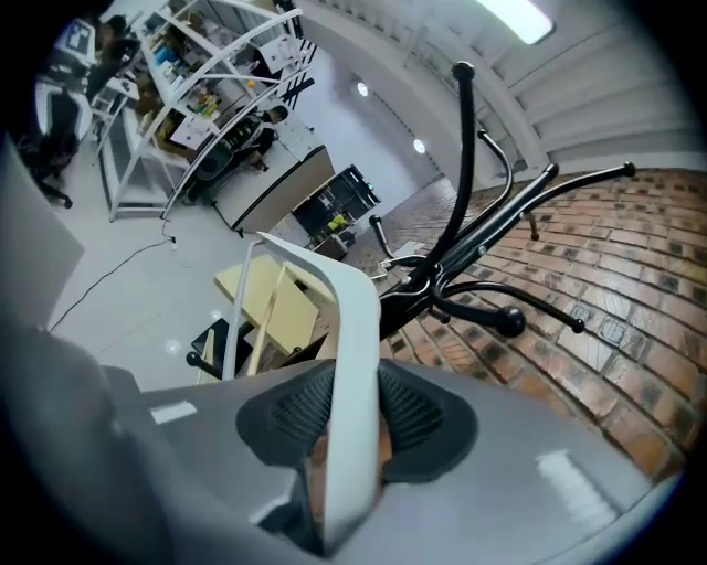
Prompt: Point to a coat rack, then give the depth in m.
Response: 474,238, 0.17 m

